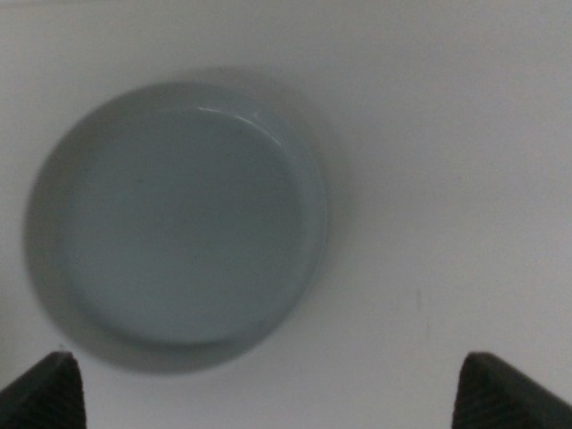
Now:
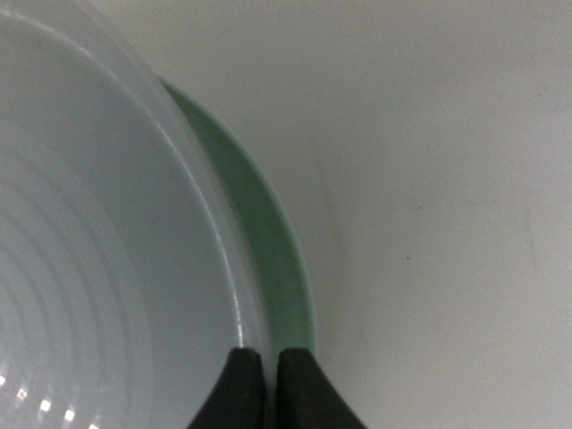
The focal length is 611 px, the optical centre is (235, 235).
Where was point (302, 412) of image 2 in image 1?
on the gripper
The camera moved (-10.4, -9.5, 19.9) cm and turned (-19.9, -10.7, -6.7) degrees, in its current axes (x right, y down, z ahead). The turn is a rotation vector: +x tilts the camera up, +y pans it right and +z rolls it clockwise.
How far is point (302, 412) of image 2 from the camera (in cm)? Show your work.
In image 1: it moves with the camera, so can't triangulate
Depth by eye ≈ 9.3 cm
